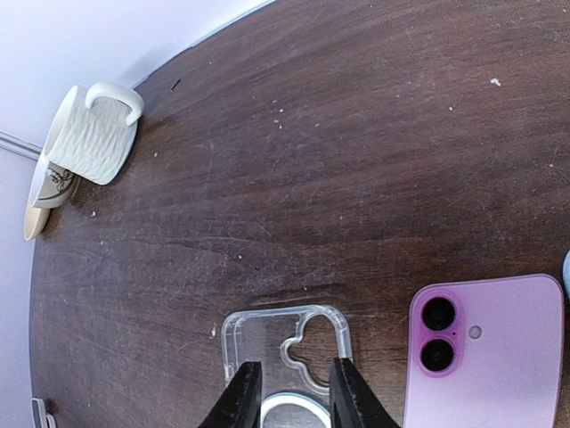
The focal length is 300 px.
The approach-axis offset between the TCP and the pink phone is 5 mm.
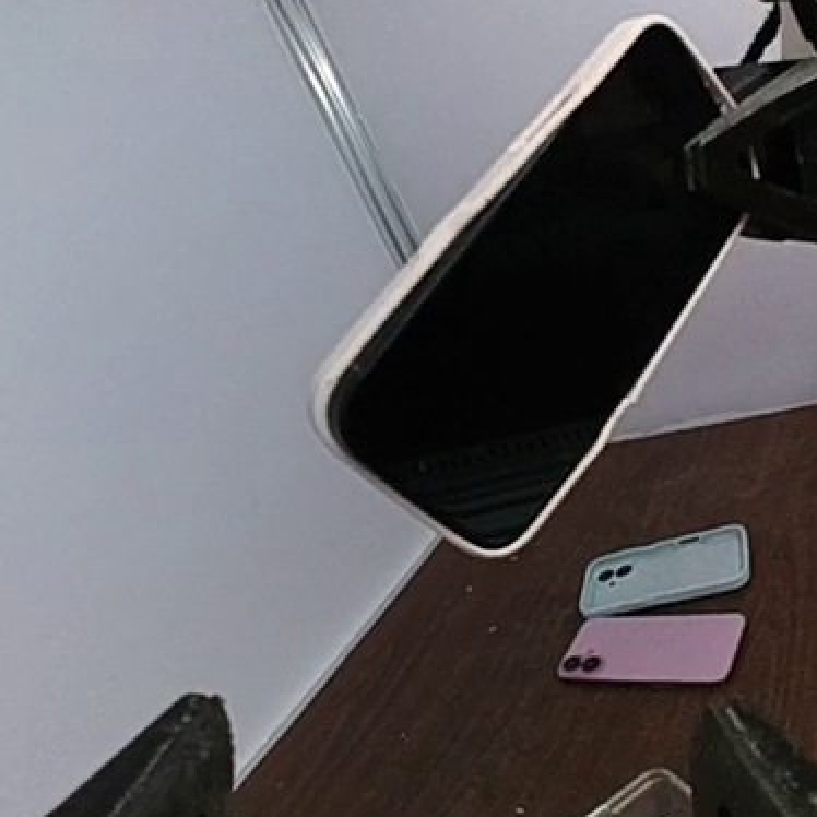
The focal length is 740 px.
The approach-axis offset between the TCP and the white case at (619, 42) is 142 mm.
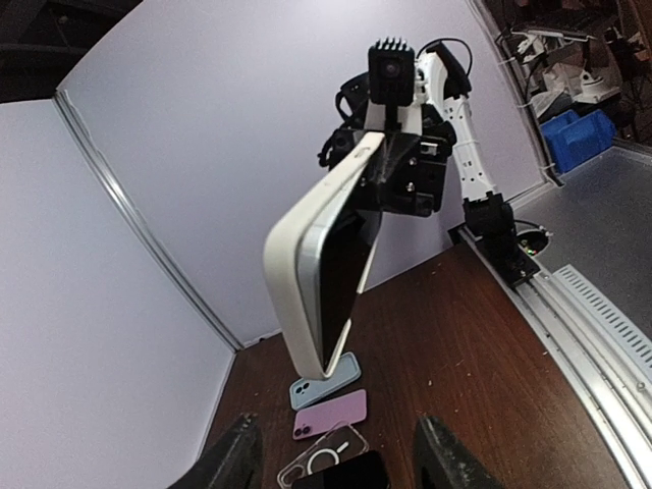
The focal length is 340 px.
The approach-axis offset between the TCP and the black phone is 188 mm.
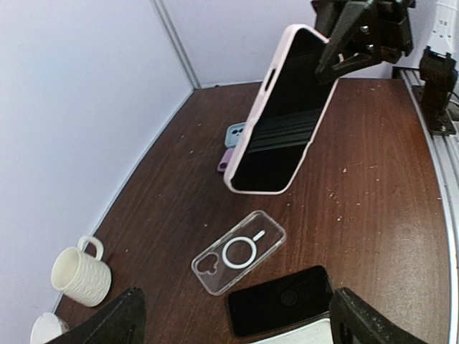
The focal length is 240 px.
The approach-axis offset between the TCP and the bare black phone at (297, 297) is 140 mm.
